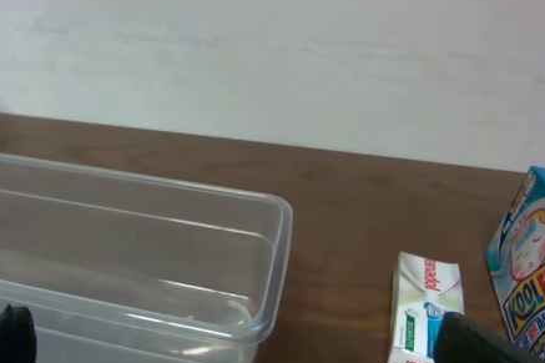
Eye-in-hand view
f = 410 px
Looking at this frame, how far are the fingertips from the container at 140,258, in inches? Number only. 10.5
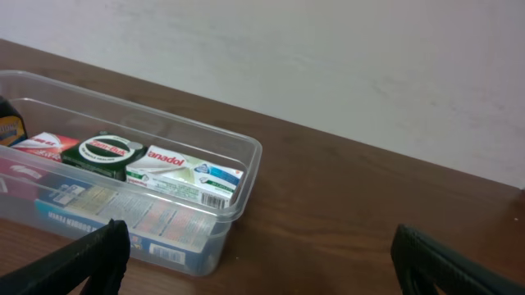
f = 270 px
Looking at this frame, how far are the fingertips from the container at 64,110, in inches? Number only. 13.6
